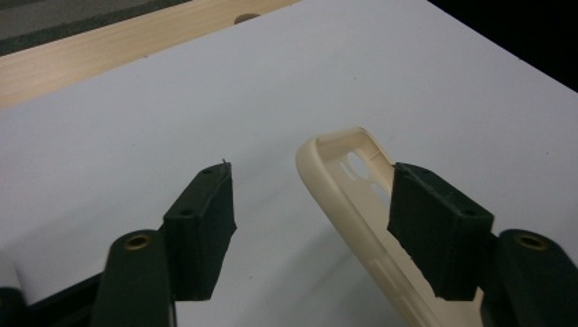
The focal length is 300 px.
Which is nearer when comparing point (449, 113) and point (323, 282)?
point (323, 282)

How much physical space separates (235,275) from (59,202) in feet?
0.459

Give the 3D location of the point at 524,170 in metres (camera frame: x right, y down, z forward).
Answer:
(0.232, 0.007, 0.290)

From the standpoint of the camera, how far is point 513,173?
0.940 feet

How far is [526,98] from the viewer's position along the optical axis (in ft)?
1.134

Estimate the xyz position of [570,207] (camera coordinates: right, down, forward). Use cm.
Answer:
(26.2, 4.1, 27.4)

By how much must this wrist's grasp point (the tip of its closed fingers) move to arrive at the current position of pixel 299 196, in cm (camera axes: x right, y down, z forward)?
(-0.1, 2.0, 13.2)

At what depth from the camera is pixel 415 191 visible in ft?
0.288

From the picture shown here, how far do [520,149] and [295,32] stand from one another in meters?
0.279

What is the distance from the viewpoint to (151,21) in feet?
1.191

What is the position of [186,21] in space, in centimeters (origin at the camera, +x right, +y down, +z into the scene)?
(-13.0, -18.0, 37.1)

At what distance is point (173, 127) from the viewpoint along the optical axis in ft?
0.867

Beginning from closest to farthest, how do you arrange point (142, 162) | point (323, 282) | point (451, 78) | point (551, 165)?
point (323, 282)
point (142, 162)
point (551, 165)
point (451, 78)

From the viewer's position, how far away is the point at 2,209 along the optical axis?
20.7 centimetres

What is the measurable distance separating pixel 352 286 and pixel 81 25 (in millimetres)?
1572

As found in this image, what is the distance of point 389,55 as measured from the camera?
35.9 cm

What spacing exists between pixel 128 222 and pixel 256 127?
13.2cm

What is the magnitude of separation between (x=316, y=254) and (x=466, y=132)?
212mm

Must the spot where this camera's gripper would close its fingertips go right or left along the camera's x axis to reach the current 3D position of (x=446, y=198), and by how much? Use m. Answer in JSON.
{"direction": "right", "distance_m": 0.031}

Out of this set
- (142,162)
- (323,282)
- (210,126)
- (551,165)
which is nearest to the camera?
(323,282)

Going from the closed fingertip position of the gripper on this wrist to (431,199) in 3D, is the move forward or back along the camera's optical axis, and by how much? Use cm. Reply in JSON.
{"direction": "back", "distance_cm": 3.4}

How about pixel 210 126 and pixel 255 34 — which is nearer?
pixel 210 126

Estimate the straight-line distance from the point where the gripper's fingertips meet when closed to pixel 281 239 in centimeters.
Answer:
12.3

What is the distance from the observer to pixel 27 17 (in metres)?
1.248

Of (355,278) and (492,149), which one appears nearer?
(355,278)

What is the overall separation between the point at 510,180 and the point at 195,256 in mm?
316

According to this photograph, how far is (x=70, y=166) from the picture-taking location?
0.230m
